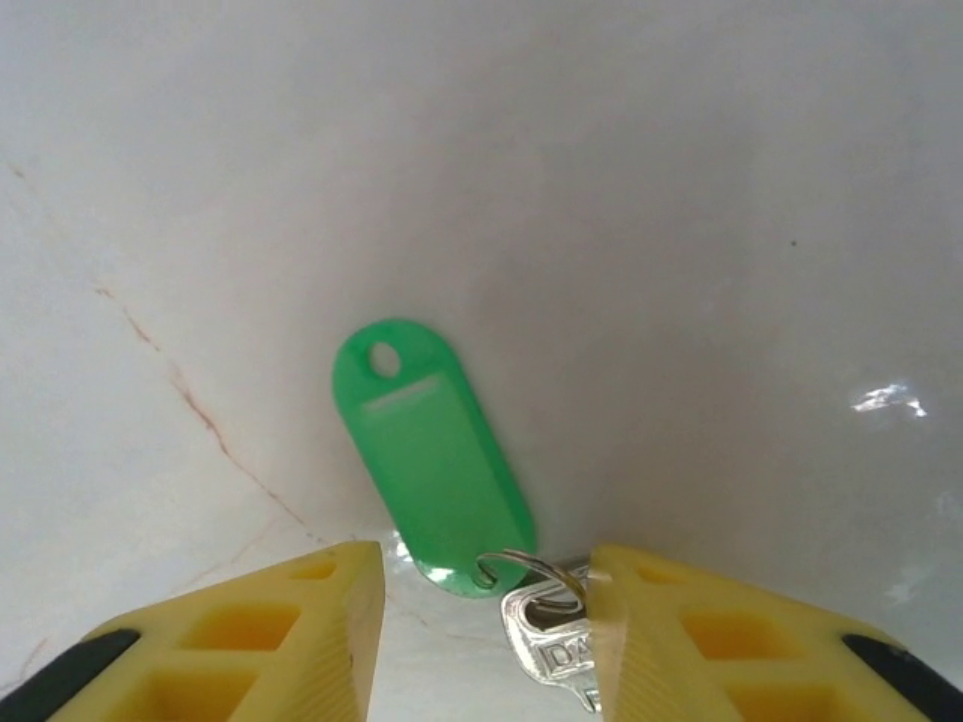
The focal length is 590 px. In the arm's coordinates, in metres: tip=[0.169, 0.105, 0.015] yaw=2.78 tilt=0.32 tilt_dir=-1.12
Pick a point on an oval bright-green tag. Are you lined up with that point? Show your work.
Oval bright-green tag: pixel (432, 458)
Going straight down, the gripper lands at: (488, 568)
Offset right in the image ≈ -0.009 m
Offset up in the image ≈ 0.018 m
Image right, in the arm's axes = (cos(yaw), sin(yaw)) = (cos(2.78), sin(2.78)) = (-0.935, 0.354)
Image up, in the arm's axes = (-sin(yaw), cos(yaw)) = (-0.354, -0.935)
Move = offset right × image right + offset up × image up = -0.009 × (-0.935, 0.354) + 0.018 × (-0.354, -0.935) = (0.002, -0.020) m
New position = tip + move = (0.169, 0.105) + (0.002, -0.020) = (0.171, 0.085) m
Distance to move = √(0.002² + (-0.020)²) = 0.02010 m
Lined up (within 0.02 m)? 0.02010 ≥ 0.02, so no
